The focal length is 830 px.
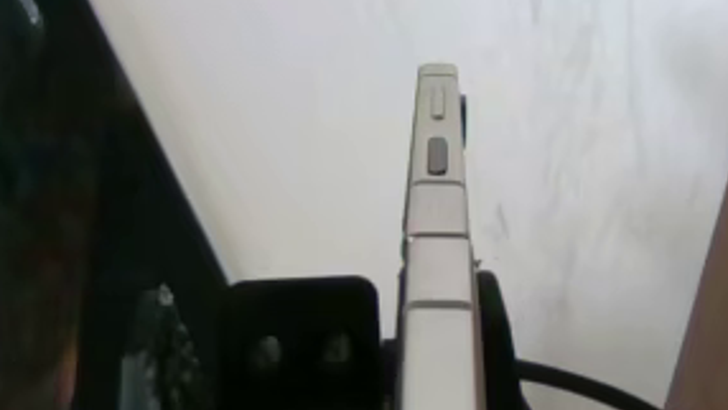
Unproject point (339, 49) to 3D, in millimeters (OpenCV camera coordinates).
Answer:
(-12, -90, 490)

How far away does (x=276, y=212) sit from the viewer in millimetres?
591

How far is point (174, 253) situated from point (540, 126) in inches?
11.10

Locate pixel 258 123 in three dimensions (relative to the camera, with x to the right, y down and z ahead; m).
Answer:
(-0.064, -0.050, 0.530)

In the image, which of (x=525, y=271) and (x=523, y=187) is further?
(x=525, y=271)

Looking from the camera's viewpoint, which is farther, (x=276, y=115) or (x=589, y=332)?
(x=589, y=332)

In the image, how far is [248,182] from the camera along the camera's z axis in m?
0.57

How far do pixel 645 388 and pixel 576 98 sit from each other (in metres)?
0.42

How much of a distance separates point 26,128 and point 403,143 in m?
0.23

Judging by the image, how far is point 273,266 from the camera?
0.64 meters

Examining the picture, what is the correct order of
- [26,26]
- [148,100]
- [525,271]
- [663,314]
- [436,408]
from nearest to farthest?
[436,408], [26,26], [148,100], [525,271], [663,314]

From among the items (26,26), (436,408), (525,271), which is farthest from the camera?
(525,271)

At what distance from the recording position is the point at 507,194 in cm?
59.1

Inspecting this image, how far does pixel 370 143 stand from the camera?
54.7 centimetres

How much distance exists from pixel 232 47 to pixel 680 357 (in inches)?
21.24

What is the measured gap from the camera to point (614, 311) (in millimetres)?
718

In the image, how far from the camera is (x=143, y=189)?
57.3cm

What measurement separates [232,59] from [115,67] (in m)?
0.07

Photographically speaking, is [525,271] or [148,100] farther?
[525,271]

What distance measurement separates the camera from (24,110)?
522 mm

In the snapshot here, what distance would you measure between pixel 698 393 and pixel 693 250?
0.527 ft

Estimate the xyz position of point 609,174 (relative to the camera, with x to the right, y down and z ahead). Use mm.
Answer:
(177, -22, 582)

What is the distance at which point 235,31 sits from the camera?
0.48 metres
